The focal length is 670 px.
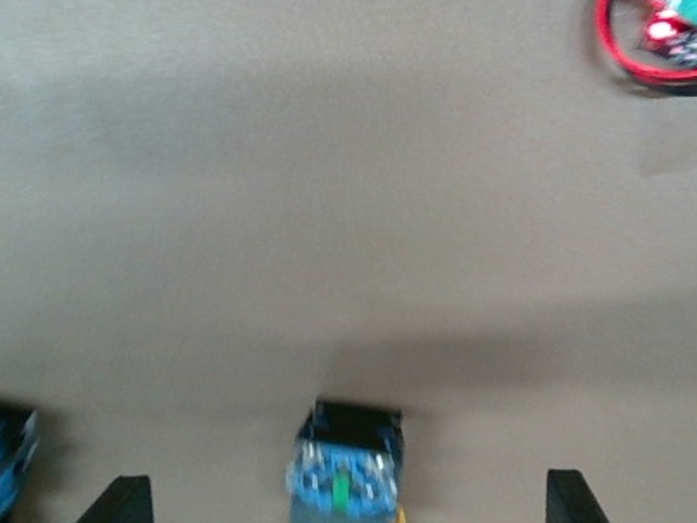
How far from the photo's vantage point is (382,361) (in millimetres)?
235

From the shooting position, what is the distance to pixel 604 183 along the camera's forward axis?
0.20 metres

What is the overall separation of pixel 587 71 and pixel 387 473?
14.1cm

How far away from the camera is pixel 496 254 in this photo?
0.706 ft

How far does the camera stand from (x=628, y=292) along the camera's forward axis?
21.1 cm

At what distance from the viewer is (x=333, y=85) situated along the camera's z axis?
0.680 feet

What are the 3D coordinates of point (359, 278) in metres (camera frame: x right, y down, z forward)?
(0.004, 0.006, 0.227)

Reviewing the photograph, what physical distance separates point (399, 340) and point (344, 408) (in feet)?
0.11

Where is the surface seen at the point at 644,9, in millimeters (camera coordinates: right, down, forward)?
(84, -71, 180)

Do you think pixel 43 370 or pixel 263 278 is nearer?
pixel 263 278

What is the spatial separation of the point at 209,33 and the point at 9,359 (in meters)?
0.15

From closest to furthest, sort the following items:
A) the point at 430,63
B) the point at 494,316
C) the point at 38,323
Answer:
the point at 430,63 < the point at 494,316 < the point at 38,323

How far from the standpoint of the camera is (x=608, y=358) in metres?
0.22

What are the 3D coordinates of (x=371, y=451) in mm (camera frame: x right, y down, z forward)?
(8, 61, 219)

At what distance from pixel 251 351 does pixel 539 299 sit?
0.10 metres

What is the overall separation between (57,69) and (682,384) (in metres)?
0.23

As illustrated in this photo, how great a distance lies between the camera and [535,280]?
0.707ft

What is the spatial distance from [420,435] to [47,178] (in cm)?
15.8

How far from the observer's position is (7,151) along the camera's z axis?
23.5 cm

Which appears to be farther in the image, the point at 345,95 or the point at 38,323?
the point at 38,323

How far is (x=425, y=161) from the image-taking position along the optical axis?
21.0 cm

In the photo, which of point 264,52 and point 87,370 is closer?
point 264,52

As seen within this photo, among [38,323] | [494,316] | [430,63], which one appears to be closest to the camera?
[430,63]
